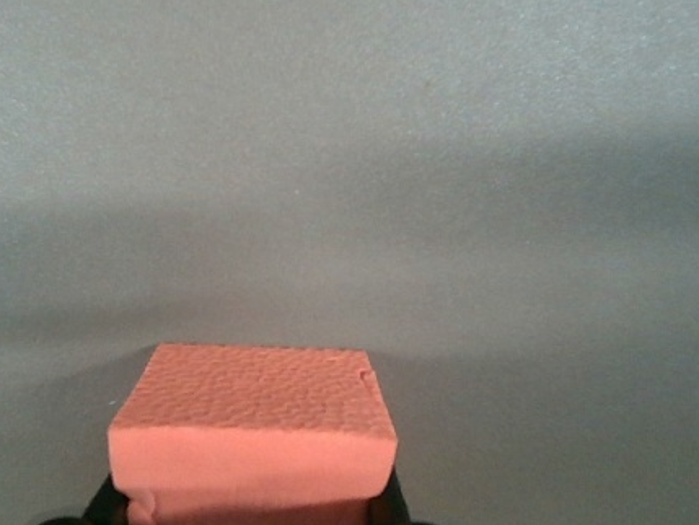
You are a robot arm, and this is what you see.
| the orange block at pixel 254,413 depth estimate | 13.4 centimetres |
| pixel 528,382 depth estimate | 18.4 centimetres |
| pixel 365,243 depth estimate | 17.2 centimetres |
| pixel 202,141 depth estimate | 16.3 centimetres |
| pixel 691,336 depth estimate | 18.7 centimetres |
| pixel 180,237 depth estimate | 16.6 centimetres |
